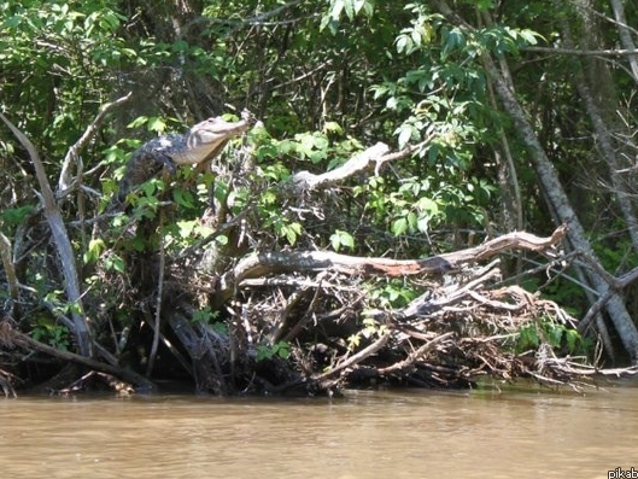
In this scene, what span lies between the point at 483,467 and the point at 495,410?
4422mm

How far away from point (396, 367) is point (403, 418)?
7.43ft

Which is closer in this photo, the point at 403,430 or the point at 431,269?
the point at 403,430

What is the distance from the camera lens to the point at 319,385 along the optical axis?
17408mm

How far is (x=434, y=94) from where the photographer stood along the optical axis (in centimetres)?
2076

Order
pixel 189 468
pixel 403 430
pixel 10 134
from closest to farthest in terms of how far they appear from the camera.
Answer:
pixel 189 468 → pixel 403 430 → pixel 10 134

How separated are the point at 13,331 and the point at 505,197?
715 cm

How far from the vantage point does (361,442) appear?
44.2 feet

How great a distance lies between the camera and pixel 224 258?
18.2 metres

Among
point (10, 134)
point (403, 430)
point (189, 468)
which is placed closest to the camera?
point (189, 468)

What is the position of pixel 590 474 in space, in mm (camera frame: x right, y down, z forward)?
(1406, 1219, 11627)

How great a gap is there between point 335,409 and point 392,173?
5.30 meters

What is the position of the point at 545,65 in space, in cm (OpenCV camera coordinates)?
(253, -194, 2507)

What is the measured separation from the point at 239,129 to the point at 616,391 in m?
5.27

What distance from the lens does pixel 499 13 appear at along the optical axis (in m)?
23.2

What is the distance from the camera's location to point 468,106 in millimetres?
19586

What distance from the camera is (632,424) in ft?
49.8

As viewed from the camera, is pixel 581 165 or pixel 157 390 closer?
pixel 157 390

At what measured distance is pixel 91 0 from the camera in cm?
1870

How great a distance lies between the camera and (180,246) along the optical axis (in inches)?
709

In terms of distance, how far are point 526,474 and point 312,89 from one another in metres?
13.4

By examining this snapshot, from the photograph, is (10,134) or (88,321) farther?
(10,134)

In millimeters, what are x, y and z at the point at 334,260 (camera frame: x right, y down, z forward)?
(122, 160, 17483)
